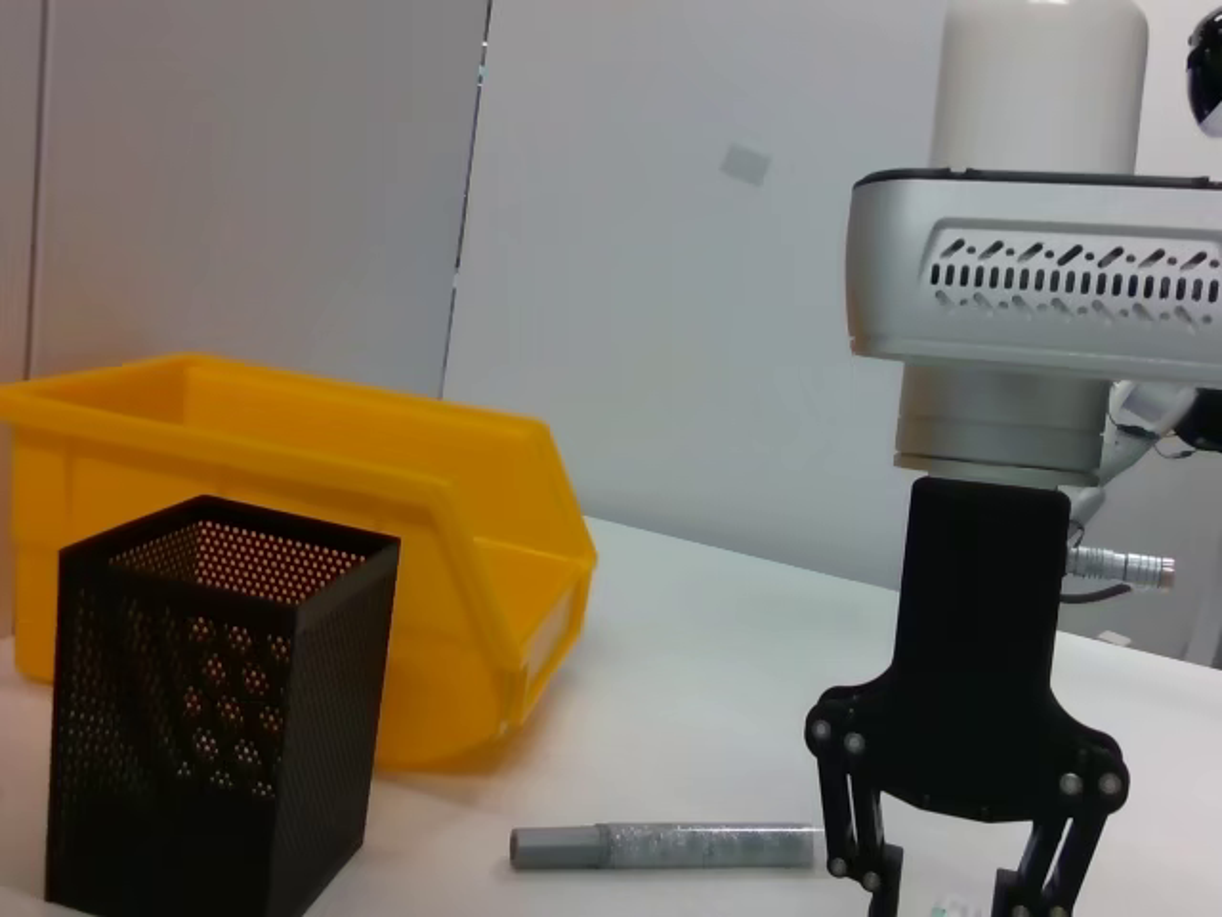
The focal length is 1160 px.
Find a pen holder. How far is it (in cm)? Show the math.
Pixel: (210, 726)
Edges: (52, 702), (378, 716)
Size in the image = sqrt((378 - 52)^2 + (716 - 702)^2) = 326 px
Actual size: about 9.8 cm
Distance = focal length * actual size / size in the image = 1160 * 9.8 / 326 = 34.9 cm
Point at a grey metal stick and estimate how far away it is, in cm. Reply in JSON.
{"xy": [667, 845], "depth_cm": 41.6}
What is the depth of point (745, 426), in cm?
83.9
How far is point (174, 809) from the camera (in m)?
0.334
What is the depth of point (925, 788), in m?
0.295
